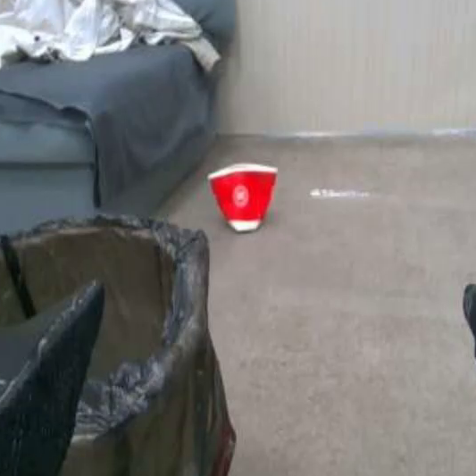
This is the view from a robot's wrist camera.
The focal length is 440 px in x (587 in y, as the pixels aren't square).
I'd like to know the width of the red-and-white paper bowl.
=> 5.1 in
